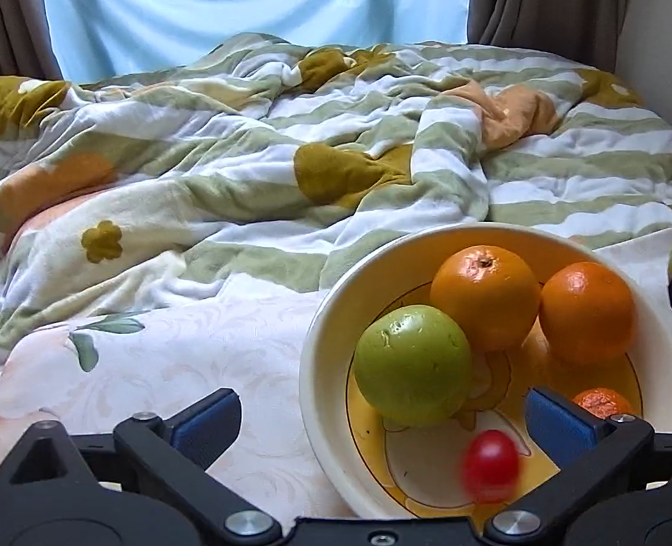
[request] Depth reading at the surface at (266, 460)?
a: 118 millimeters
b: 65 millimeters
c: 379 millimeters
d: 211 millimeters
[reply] d
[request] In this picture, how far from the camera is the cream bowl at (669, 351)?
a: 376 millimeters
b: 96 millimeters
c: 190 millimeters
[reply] c
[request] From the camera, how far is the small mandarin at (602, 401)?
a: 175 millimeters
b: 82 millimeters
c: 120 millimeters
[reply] a
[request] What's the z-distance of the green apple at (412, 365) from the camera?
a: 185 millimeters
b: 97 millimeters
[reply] a
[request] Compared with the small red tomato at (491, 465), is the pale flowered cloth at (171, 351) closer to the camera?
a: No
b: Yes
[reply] a
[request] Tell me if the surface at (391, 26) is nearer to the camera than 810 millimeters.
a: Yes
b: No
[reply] b
